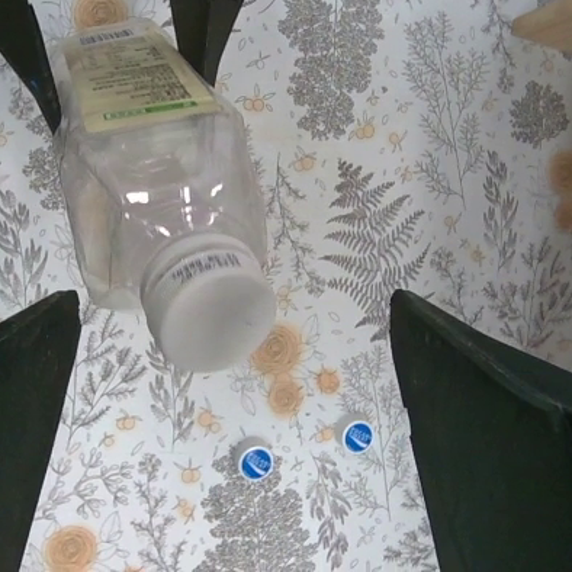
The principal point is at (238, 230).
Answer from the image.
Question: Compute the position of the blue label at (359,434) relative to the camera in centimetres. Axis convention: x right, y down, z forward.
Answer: (10.0, 16.9, 47.0)

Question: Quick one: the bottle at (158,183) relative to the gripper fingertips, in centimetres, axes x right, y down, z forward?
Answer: (-2.6, -3.5, 4.4)

